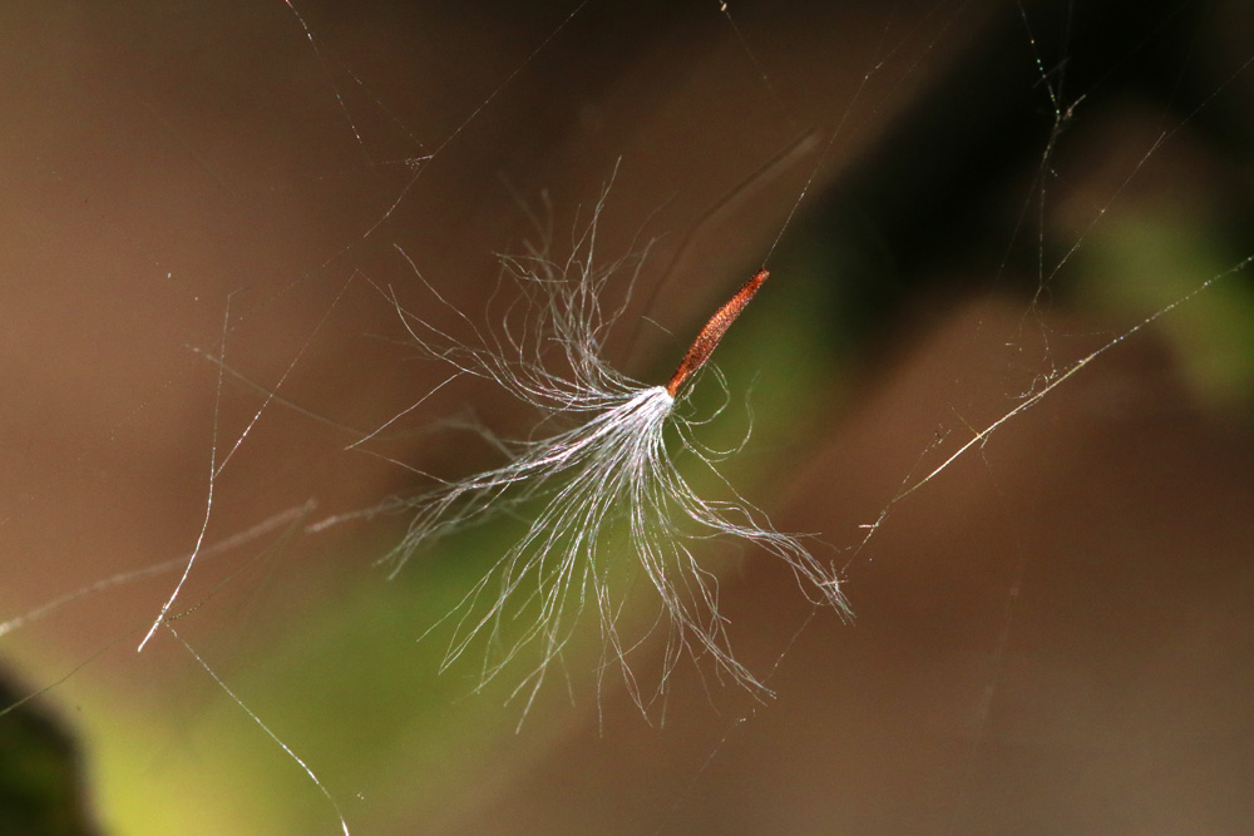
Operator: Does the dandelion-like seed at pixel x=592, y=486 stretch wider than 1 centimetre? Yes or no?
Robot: yes
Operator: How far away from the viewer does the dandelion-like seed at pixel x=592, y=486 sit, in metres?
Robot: ~0.039 metres
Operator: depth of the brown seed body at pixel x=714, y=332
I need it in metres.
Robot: ~0.036 metres
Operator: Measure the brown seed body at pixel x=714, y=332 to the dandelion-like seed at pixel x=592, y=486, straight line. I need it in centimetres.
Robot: ~0.9 centimetres
